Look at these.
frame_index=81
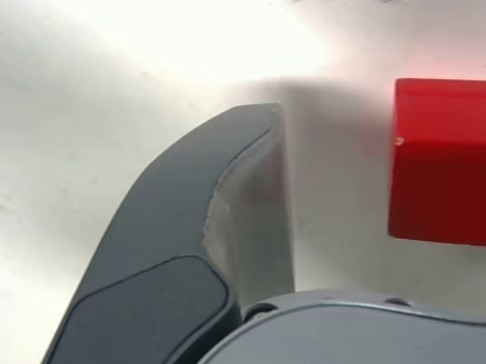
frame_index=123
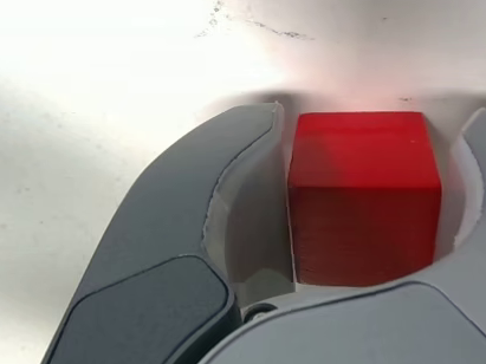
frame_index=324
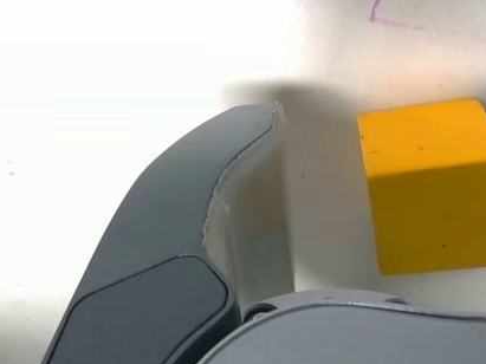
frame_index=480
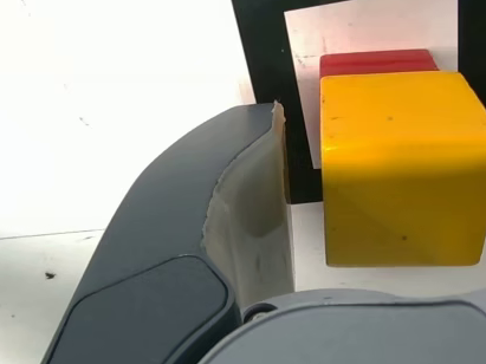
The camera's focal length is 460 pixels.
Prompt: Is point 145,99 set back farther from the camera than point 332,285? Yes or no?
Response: no

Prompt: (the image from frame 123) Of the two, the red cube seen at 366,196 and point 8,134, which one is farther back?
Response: point 8,134

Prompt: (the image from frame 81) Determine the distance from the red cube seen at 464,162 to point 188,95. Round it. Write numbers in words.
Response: eleven centimetres

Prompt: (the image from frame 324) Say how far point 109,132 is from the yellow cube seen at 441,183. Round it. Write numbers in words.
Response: twelve centimetres

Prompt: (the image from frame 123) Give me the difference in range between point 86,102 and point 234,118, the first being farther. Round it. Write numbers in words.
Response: five centimetres

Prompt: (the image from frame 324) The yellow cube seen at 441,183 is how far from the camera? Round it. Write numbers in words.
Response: twelve centimetres

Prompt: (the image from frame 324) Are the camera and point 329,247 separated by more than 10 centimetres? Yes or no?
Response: yes

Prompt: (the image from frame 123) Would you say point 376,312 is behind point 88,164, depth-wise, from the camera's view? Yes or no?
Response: no

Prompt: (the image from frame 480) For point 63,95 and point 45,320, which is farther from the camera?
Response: point 45,320

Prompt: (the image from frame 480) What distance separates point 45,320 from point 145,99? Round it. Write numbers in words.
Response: seventeen centimetres

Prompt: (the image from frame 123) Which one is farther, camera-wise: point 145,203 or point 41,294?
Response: point 41,294

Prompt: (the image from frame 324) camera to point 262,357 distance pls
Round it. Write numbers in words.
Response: six centimetres

